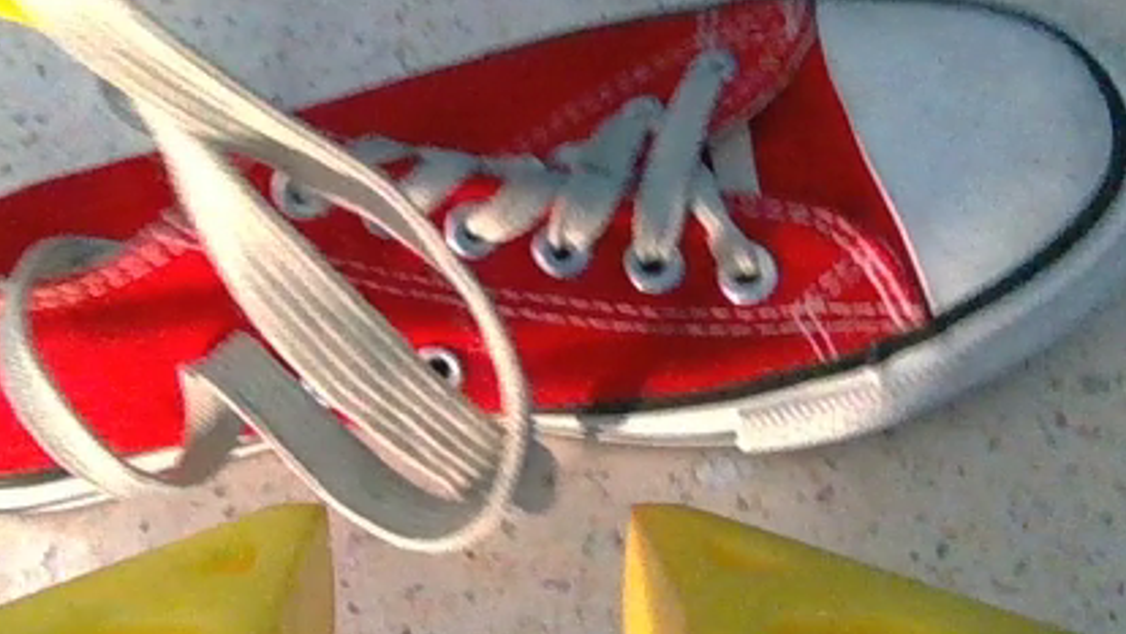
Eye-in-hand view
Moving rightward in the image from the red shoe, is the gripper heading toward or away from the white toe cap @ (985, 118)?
toward
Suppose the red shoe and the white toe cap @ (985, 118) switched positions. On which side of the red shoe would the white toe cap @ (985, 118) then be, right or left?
left
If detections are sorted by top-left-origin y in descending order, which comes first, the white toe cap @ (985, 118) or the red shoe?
the red shoe
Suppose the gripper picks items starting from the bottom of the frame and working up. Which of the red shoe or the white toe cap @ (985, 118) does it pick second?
the white toe cap
